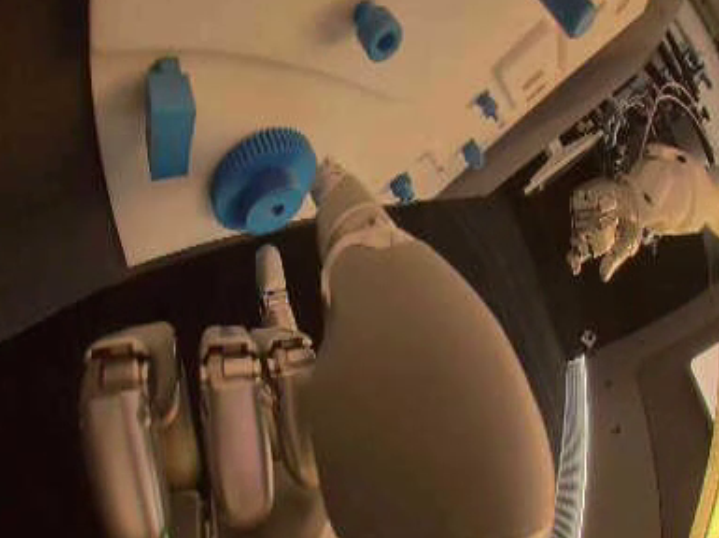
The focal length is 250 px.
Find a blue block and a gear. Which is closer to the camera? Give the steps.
Blue block: pixel (170, 116), depth ≈ 5.1 cm
Gear: pixel (262, 182), depth ≈ 11.0 cm
Compare the depths: 5.1 < 11.0
Answer: blue block
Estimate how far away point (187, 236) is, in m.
0.137
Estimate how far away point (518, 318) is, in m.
1.380
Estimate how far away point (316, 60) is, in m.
0.073
